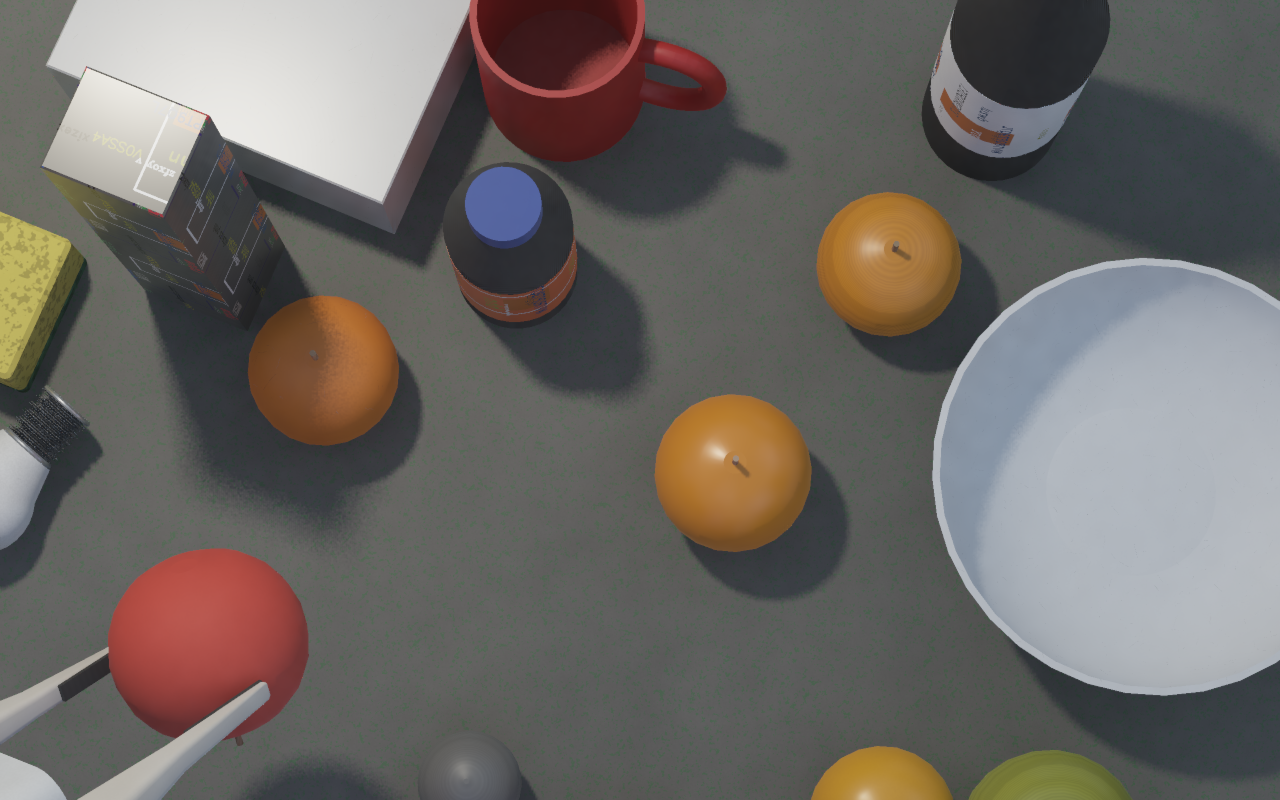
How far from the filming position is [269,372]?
3.731 ft

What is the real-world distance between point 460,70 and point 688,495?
0.217 meters

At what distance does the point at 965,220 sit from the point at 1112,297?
3.06 inches

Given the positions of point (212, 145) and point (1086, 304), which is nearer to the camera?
point (212, 145)

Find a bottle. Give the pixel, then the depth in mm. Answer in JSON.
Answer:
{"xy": [511, 244], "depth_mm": 1087}

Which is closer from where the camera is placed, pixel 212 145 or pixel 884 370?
pixel 212 145

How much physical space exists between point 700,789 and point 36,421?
0.318 meters

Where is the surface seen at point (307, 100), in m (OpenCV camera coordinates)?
(-0.139, -0.125, 1.154)

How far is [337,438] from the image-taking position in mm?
1150

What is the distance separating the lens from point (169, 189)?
0.988 metres

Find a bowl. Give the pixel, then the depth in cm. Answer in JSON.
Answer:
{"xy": [1122, 475], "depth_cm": 117.8}

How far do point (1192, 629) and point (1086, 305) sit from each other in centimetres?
14.3

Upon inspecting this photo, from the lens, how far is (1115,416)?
3.879ft

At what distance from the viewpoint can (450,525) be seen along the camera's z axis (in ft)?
3.868

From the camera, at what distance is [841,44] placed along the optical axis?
1.215 m

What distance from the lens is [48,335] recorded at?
1.184 meters

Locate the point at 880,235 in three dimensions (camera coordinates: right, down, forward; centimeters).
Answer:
(10.0, -6.8, 114.3)

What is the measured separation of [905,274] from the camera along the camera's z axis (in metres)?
1.141

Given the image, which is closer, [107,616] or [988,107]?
[988,107]
